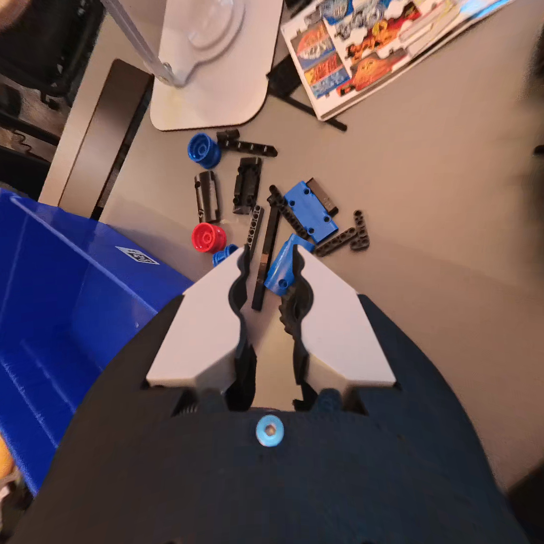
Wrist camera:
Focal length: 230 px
camera-to-pixel [115, 186] minus camera-to-pixel [532, 375]? Report lengths in mm.
=> 178
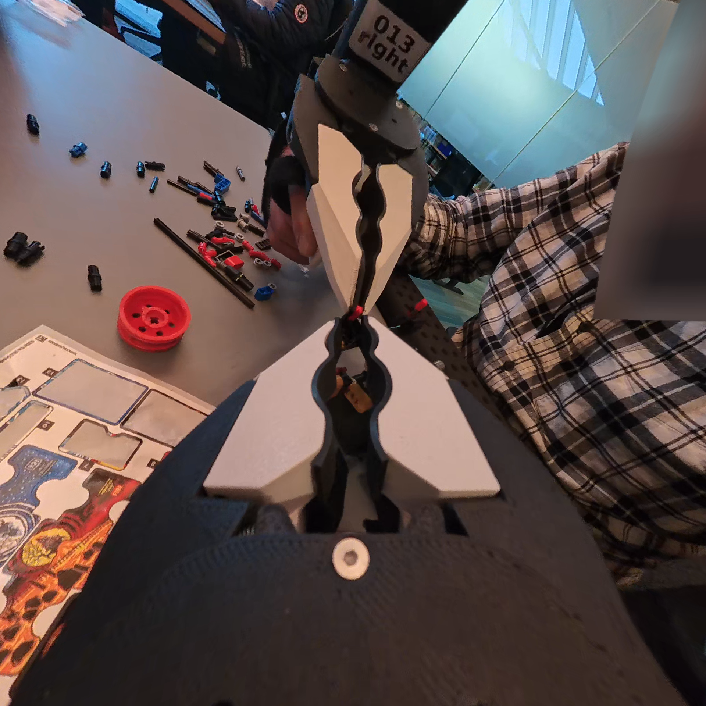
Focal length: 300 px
camera-to-pixel [491, 148] minus camera-to-pixel [27, 651]? Report lengths in mm.
=> 2012
